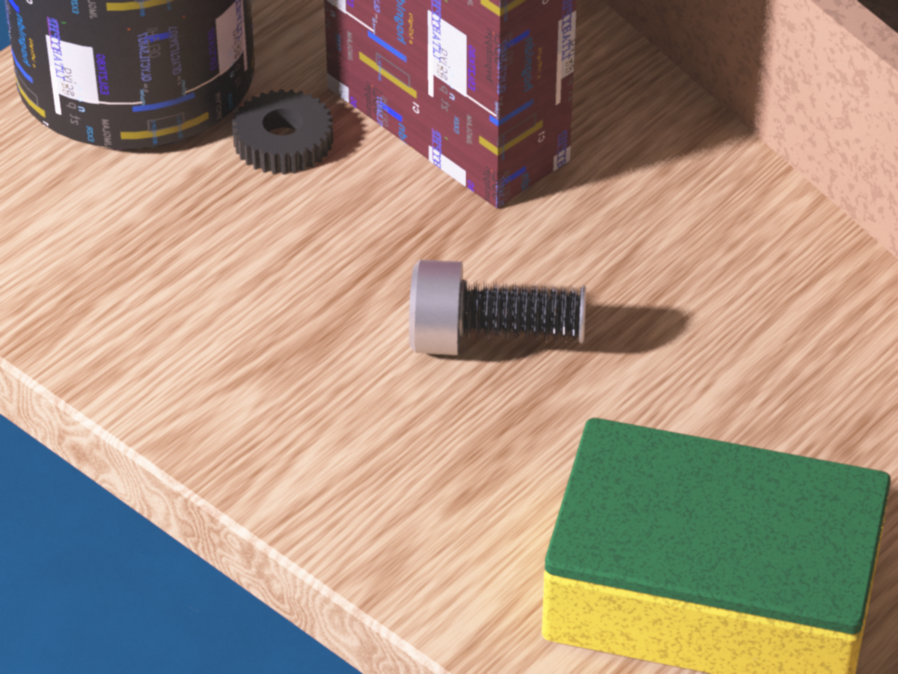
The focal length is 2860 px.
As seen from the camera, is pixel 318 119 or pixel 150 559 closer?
pixel 318 119

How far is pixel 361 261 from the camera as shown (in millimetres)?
982

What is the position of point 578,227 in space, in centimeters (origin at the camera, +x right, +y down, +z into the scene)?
(4.5, -3.8, 99.4)

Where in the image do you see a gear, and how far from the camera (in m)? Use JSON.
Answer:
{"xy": [285, 147], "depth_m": 1.009}

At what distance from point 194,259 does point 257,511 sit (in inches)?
4.61

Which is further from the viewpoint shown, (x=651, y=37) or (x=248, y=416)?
(x=651, y=37)

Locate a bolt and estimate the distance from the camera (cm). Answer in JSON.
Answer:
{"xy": [464, 308], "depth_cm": 93.7}

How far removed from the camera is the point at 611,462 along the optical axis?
86.7 cm

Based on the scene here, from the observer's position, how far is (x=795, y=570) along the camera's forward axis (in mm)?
837

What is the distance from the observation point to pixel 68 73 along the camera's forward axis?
39.09 inches

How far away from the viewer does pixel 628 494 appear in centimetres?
85.8

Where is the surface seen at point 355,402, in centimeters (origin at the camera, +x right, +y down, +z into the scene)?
(-3.0, 2.1, 93.6)

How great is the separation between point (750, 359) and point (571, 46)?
0.408ft

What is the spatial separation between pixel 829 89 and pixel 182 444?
251mm

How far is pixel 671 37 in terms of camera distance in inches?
41.29

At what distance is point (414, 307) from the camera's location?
0.93 m

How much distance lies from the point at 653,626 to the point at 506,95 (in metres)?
0.21

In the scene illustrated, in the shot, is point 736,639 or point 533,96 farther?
point 533,96

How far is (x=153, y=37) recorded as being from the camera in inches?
38.56
